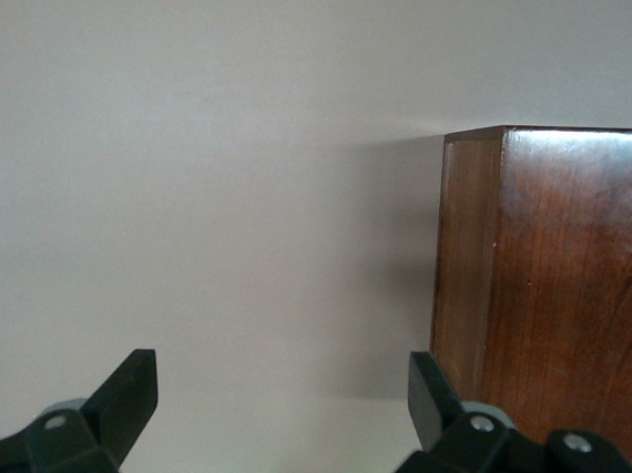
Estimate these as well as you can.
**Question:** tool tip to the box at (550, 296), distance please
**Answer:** around 35.4 centimetres

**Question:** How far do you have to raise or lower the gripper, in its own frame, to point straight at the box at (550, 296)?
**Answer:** 4.2 centimetres down

